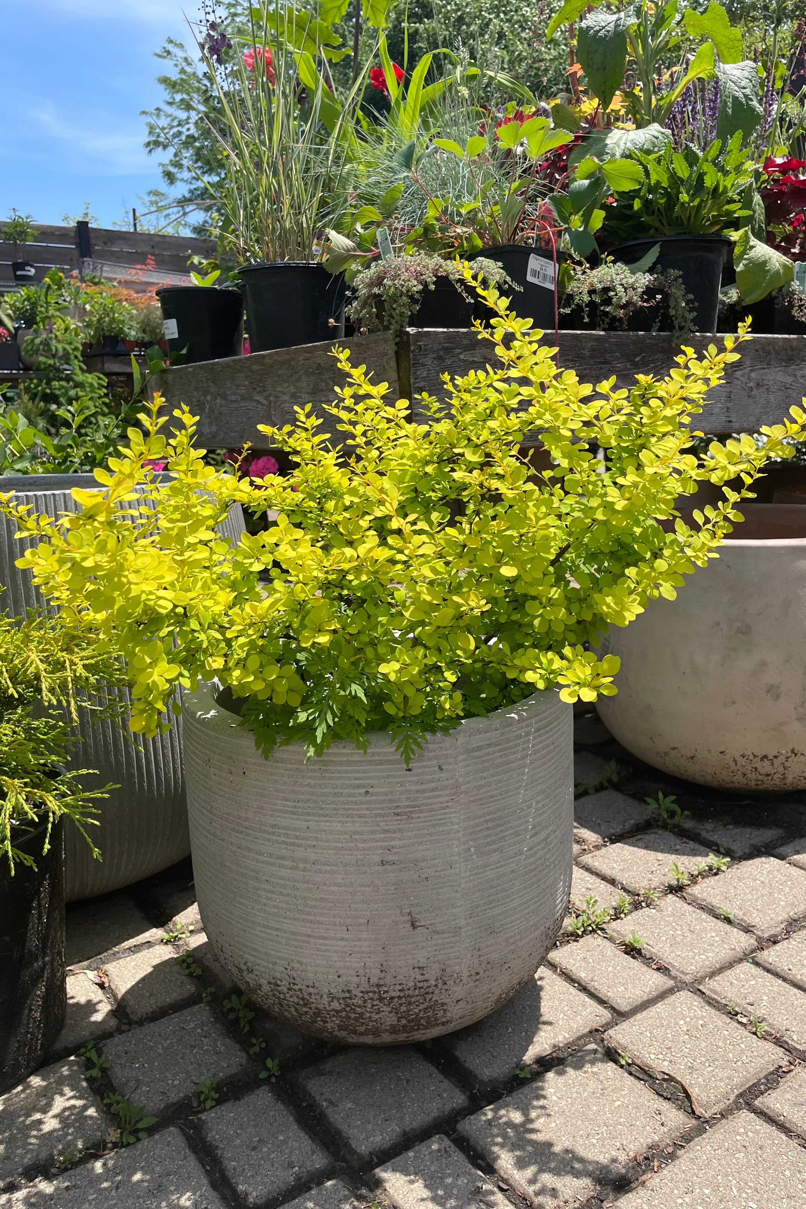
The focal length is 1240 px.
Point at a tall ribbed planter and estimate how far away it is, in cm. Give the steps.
Location: (383, 867)
Edges: (195, 878), (568, 856)
Span in the image = sqrt((568 - 195)^2 + (878 - 856)^2) = 374 px
Physical span: about 39.0 cm
Depth = focal length * physical span / span in the image = 1240 * 39.0 / 374 = 129.3 cm
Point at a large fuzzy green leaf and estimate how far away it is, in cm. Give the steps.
Location: (621, 143)
Edges: (572, 153), (671, 135)
Span in the image = sqrt((671 - 572)^2 + (153 - 135)^2) = 101 px
Physical span: about 15.5 cm
Depth = focal length * physical span / span in the image = 1240 * 15.5 / 101 = 190.3 cm
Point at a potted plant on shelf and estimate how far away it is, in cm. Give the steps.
Location: (417, 293)
Edges: (348, 305), (509, 279)
Span in the image = sqrt((509 - 348)^2 + (305 - 279)^2) = 163 px
Physical span: about 22.9 cm
Depth = focal length * physical span / span in the image = 1240 * 22.9 / 163 = 174.2 cm
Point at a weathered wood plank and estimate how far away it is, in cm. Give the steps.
Location: (268, 387)
Edges: (172, 406), (394, 356)
Span in the image = sqrt((394 - 172)^2 + (406 - 356)^2) = 228 px
Physical span: about 37.1 cm
Depth = focal length * physical span / span in the image = 1240 * 37.1 / 228 = 201.8 cm
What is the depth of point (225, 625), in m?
1.244
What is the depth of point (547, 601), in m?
1.277
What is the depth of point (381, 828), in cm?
126.4
